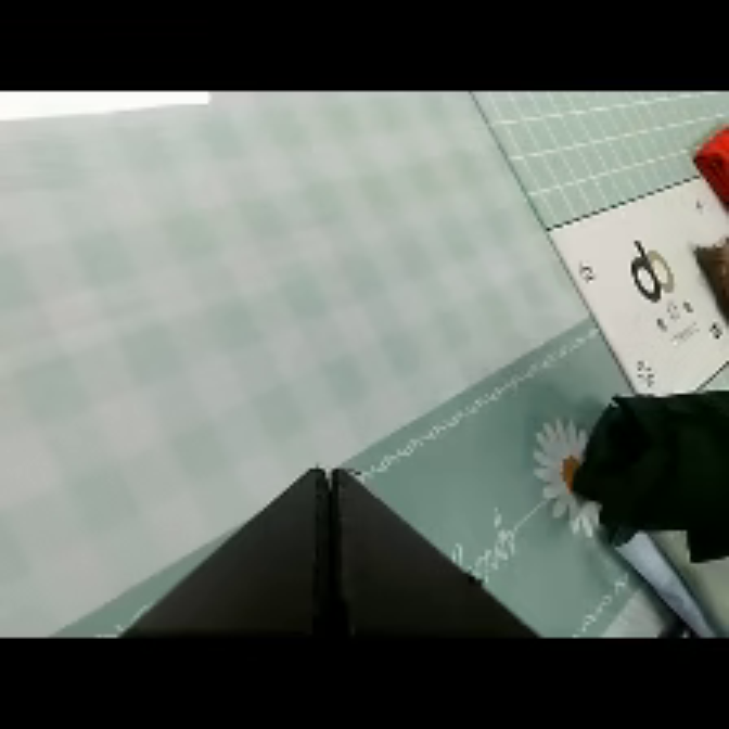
depth of point <135, 314>:
21.9 in.
point <691, 571> distance from lens:
30.6 in.
point <161, 115> depth:
24.9 in.
viewer distance to point <190, 483>:
21.0 in.
point <414, 131> observed depth:
32.9 in.
point <535, 320> z distance from camera:
33.3 in.
